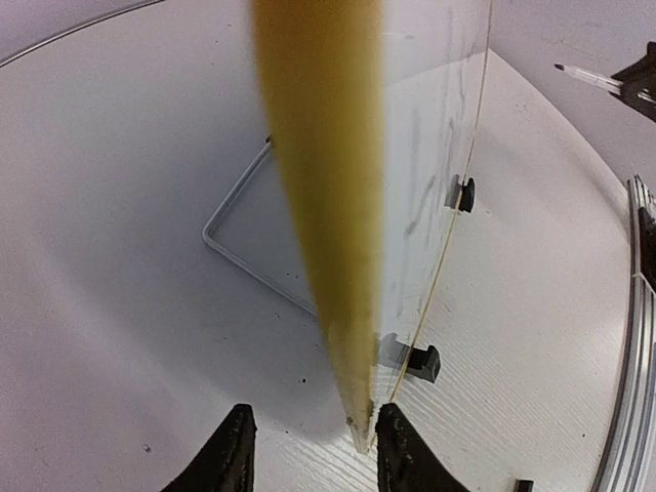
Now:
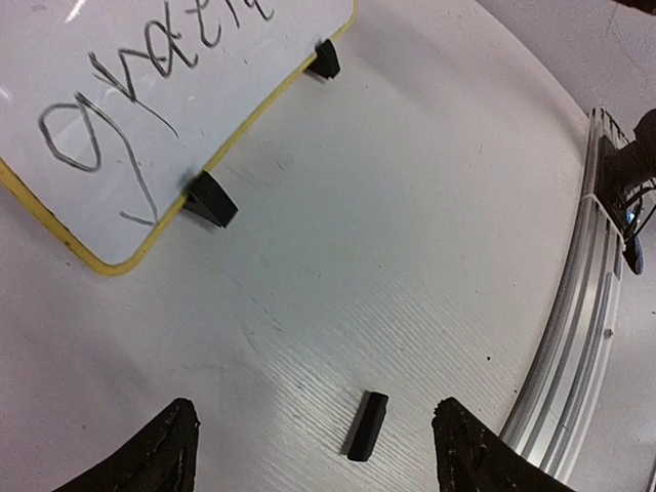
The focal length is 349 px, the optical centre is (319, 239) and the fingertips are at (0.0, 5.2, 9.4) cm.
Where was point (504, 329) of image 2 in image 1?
[591, 410]
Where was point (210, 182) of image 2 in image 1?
[432, 352]
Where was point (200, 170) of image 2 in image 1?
[414, 339]
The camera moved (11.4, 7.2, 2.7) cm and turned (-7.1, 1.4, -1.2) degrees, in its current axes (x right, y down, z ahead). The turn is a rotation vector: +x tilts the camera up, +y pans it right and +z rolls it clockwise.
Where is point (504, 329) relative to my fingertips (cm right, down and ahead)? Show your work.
Same point in image 1: (591, 410)
Lens distortion: too large to triangulate
Depth ≈ 24.1 cm
Right of the camera ≈ 14.5 cm
Down from the camera ≈ 7.0 cm
From the fingertips = (right, down, depth) − fingertips = (14.5, 7.0, 24.1) − (0.0, 5.2, 9.4) = (14.5, 1.8, 14.7) cm
Would closing now pinch that exact spot? no
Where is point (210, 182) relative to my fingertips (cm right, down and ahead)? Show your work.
Same point in image 1: (432, 352)
Lens distortion: small
Corrected for the turn = (432, 352) rotated by (7.1, -1.4, 1.2) degrees = (417, 307)
Disparity in x = 417 − 210 = 207 px
Pixels from centre = 417 − 319 = 98 px
Depth = (focal length × move right − pixels from centre × move ahead) / disparity = (349 × 11.4 − 98 × 2.7) / 207 = (3978.6 − 264.6) / 207 = 3714 / 207 = 17.9 cm
Right of the camera ≈ -5.8 cm
Down from the camera ≈ -3.0 cm
From the fingertips = (right, down, depth) − fingertips = (-5.8, -3.0, 17.9) − (0.0, 5.2, 9.4) = (-5.8, -8.2, 8.5) cm
Would closing now pinch that exact spot? no
